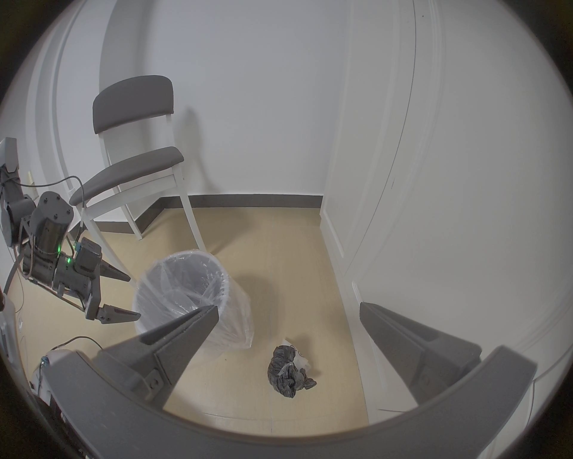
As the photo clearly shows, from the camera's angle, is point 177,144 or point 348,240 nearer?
point 348,240

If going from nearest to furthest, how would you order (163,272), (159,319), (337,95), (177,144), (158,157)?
(159,319), (163,272), (158,157), (337,95), (177,144)

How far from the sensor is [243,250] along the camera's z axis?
69.5 cm

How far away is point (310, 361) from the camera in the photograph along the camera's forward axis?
36.8 cm

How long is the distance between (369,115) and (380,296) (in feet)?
1.434

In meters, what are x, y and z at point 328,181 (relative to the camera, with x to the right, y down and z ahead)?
(0.189, -0.219, 0.663)

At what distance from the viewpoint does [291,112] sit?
0.655m

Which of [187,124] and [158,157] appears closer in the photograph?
[158,157]

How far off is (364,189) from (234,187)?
2.469ft

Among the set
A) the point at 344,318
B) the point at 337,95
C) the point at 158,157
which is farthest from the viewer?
the point at 337,95

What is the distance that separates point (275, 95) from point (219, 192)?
0.631 meters

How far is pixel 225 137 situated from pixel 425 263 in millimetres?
923

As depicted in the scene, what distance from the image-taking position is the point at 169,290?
0.301 m

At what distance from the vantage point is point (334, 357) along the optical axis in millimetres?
373

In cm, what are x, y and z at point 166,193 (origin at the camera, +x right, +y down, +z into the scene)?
(-81.3, -25.4, 87.0)

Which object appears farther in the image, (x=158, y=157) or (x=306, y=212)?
(x=306, y=212)

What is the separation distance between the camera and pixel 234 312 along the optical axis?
28.1 centimetres

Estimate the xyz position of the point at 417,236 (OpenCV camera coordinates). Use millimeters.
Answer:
(215, 9, 207)

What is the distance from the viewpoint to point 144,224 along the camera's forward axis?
748 millimetres

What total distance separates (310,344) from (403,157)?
534mm

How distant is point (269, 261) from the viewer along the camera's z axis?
0.657 meters

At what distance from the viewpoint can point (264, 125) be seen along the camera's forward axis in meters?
0.689

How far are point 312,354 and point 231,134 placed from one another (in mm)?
993
